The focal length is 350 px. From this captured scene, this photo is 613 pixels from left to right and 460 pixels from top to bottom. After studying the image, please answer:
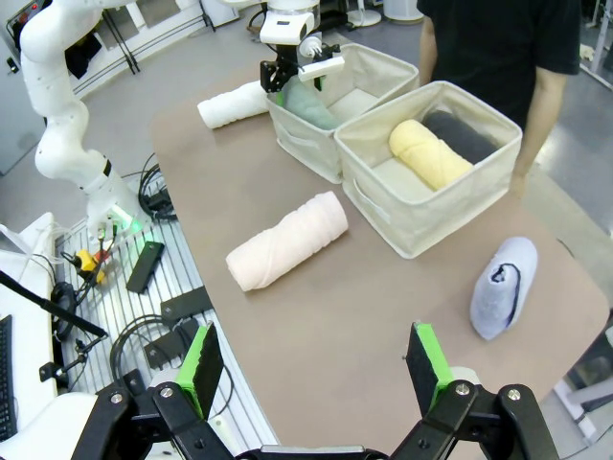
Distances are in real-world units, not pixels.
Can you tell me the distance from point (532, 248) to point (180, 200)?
731 millimetres

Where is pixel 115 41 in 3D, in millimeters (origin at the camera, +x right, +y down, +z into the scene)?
(-2274, -2333, 3214)

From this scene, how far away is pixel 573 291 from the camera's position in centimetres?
48.0

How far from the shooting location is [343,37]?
2.776 metres

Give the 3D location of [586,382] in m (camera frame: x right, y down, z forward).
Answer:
(1.198, 0.618, 1.046)

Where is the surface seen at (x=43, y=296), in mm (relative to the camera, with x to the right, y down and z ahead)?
(-780, 172, 811)

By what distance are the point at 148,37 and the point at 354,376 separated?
4.416m

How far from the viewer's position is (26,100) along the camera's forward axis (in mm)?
2809

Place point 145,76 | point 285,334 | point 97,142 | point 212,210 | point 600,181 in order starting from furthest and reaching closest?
point 145,76 > point 97,142 > point 600,181 > point 212,210 > point 285,334

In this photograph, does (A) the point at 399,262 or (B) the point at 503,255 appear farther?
(A) the point at 399,262

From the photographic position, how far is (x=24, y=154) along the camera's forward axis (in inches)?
124.77

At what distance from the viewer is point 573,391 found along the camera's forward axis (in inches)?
41.42

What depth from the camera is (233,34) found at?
3.272 metres

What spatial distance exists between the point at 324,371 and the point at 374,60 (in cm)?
67.6

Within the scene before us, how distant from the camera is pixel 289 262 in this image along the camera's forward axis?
22.82 inches

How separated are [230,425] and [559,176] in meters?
2.017

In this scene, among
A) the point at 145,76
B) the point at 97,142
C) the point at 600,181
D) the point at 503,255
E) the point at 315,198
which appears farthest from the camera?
the point at 145,76

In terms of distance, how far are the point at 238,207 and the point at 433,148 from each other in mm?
412

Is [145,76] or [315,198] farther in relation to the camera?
[145,76]

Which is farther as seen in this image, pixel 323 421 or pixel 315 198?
pixel 315 198

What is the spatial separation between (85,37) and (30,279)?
3552 millimetres

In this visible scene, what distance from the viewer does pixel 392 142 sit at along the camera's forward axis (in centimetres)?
66.7

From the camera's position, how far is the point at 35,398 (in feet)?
2.083
